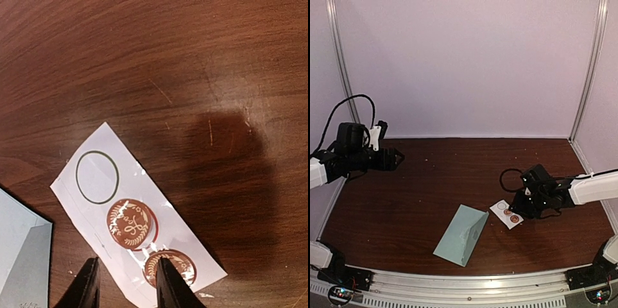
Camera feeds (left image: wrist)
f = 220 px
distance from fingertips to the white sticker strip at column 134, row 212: 3.7cm
